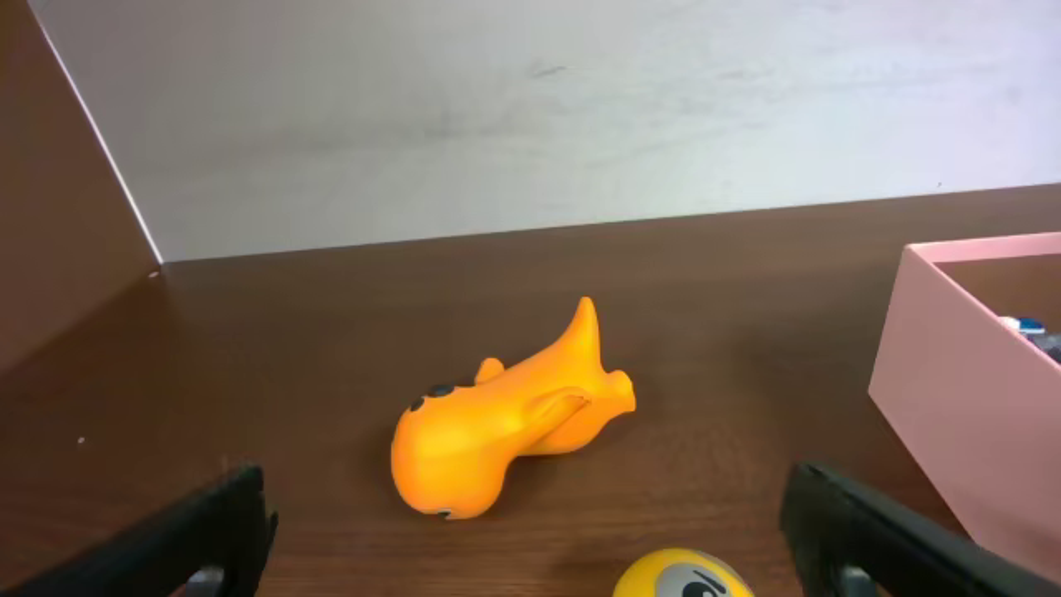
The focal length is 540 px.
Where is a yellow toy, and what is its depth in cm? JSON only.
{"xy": [536, 408], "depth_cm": 28.2}
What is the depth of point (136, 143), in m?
0.61
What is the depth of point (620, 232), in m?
0.58
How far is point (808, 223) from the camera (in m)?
0.55
